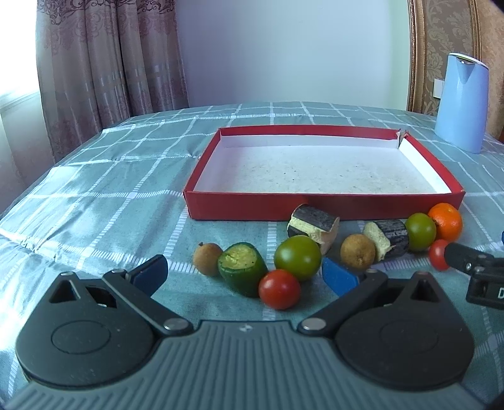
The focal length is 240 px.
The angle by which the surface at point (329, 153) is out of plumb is 88°.
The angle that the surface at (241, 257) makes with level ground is 7°.
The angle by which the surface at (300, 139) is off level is 70°.
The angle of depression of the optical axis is 37°.
